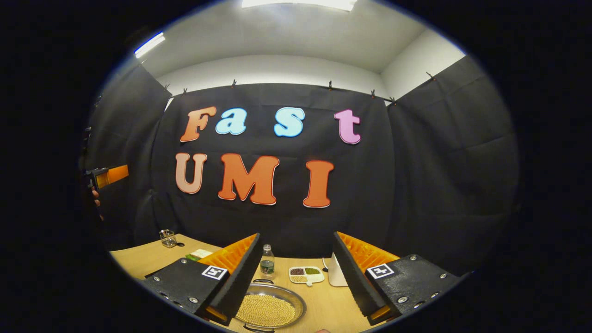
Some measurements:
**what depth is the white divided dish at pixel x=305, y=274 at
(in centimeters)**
52.0 centimeters

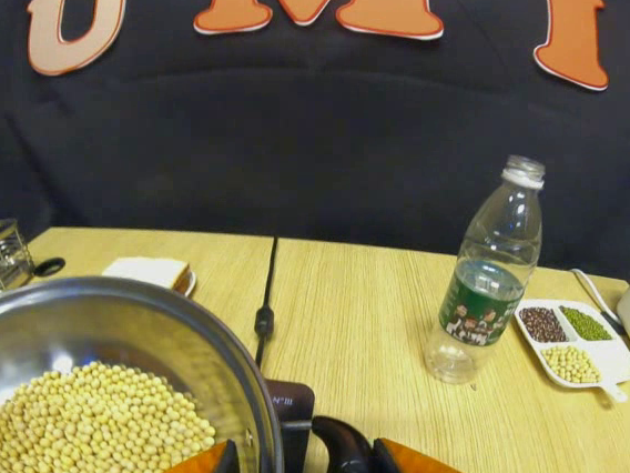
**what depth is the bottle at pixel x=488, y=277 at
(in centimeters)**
24.9 centimeters

